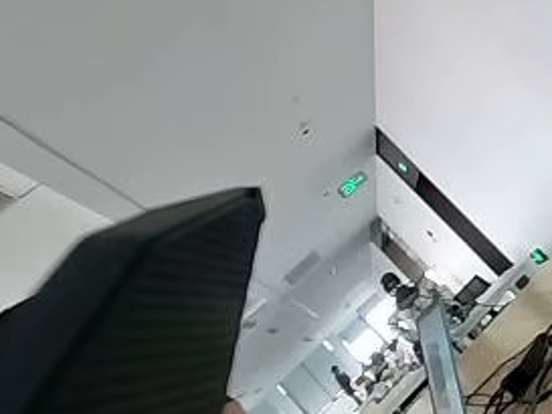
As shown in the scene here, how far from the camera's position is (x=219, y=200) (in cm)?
9.2

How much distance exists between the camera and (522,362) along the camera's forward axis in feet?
3.20

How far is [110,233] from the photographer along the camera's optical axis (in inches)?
3.06

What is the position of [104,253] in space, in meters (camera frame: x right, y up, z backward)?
(-0.019, -0.005, -0.075)

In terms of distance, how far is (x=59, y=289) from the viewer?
0.235 feet

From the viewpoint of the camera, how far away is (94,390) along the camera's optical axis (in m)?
0.07

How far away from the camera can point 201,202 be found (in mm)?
91

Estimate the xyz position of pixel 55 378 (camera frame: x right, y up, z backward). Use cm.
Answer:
(-1.9, -1.5, -6.2)

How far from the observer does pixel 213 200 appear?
0.09m

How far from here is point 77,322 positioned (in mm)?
67

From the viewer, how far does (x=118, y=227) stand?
0.260 ft
